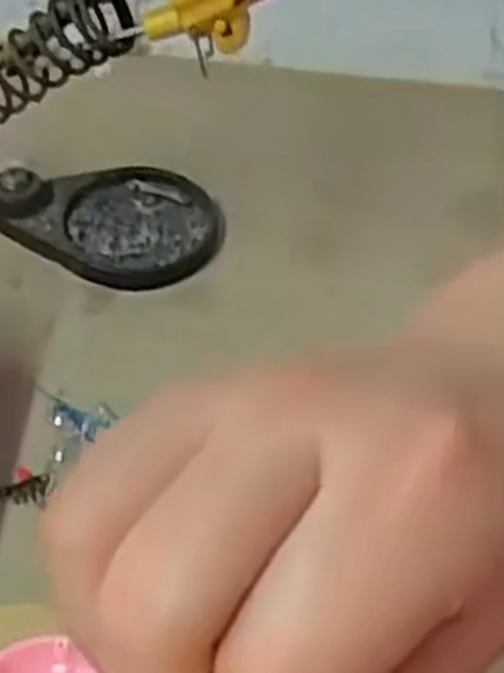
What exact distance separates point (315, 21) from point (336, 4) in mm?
14

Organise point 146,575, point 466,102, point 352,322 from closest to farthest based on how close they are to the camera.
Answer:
point 146,575 < point 352,322 < point 466,102

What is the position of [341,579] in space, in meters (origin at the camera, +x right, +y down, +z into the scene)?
(0.012, 0.033, 0.142)

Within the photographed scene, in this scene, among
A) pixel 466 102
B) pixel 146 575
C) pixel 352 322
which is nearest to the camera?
pixel 146 575

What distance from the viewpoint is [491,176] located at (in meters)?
0.503

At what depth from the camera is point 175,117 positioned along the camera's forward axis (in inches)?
20.36

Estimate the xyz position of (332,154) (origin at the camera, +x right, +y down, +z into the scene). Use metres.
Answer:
(0.035, -0.080, 0.491)

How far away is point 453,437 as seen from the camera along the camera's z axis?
5.86 inches

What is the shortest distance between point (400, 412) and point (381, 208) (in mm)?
341

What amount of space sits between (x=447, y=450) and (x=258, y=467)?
0.085 ft

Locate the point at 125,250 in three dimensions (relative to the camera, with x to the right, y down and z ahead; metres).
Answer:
(-0.053, -0.035, 0.453)

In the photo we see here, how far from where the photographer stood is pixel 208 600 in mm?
140

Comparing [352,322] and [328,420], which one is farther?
[352,322]

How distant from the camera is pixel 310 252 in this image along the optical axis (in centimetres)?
46.5

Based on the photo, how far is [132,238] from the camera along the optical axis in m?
0.460

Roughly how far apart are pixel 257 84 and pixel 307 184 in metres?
0.070

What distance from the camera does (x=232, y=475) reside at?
147 millimetres

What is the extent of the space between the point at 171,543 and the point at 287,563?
16 mm

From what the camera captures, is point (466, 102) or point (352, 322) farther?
point (466, 102)

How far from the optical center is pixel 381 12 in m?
0.574

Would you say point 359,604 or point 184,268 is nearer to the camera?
point 359,604

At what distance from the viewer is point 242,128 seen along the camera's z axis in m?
0.502
